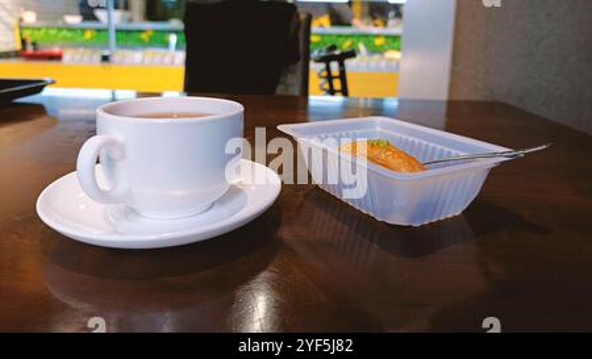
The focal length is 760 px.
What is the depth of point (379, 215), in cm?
49.9
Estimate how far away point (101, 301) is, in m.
0.40
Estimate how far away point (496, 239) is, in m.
0.48
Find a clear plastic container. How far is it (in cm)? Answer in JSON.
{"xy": [388, 183], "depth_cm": 47.1}
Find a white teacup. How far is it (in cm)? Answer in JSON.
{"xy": [161, 154], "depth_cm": 45.4}
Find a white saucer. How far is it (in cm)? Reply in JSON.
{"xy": [148, 230], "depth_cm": 45.8}
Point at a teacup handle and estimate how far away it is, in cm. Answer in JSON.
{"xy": [90, 168], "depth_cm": 44.9}
